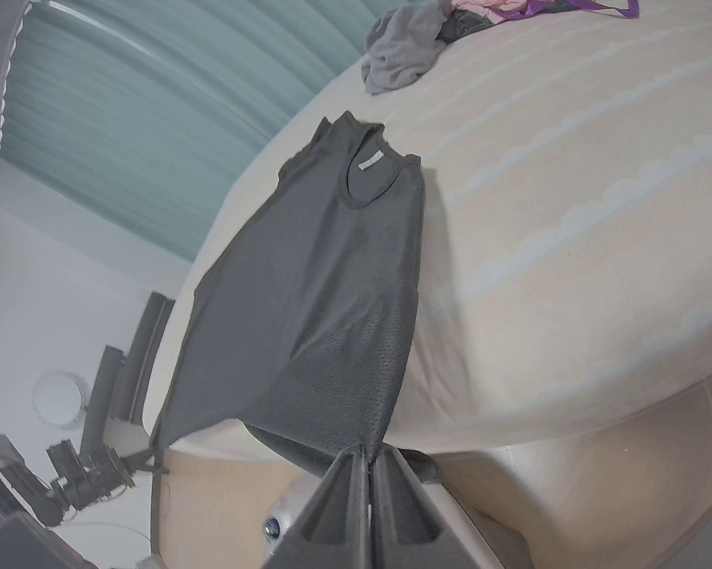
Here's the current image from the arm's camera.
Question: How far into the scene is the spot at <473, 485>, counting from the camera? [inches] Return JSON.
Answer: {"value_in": 14.6}

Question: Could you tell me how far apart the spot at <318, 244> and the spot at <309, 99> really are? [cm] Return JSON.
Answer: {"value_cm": 162.5}

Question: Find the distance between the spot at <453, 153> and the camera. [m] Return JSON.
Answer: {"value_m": 0.200}

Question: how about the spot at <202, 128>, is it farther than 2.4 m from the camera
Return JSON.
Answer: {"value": false}

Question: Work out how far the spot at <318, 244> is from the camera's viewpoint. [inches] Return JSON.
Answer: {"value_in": 9.4}

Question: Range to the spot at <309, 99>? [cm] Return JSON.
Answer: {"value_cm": 139.1}

